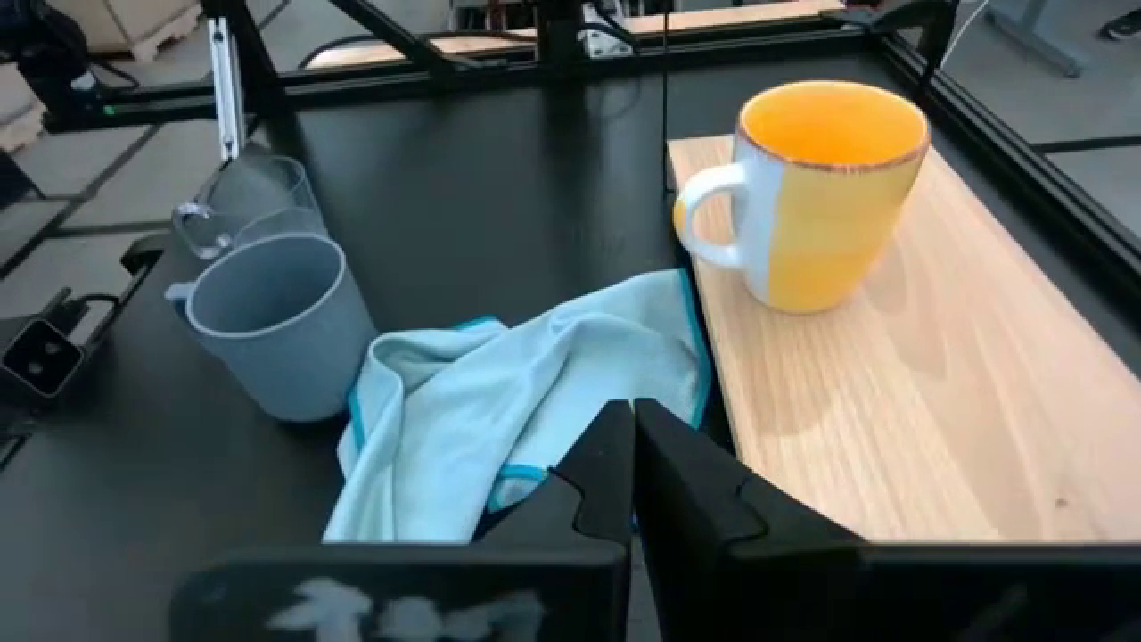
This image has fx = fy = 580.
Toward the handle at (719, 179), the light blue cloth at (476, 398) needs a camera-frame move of 126 millimetres to the right, 113 millimetres up and 57 millimetres back.
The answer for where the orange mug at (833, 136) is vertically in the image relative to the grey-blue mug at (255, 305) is up.
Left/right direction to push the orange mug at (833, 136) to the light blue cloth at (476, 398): left.
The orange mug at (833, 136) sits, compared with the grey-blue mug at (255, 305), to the right in the photo.
